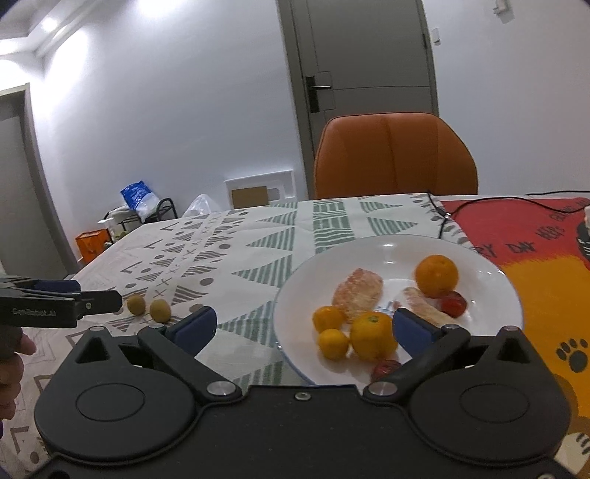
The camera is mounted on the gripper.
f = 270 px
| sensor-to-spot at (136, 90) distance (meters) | 1.509 |
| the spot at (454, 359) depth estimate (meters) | 0.071 |
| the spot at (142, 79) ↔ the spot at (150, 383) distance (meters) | 2.179 |
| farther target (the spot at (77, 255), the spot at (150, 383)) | spot at (77, 255) |
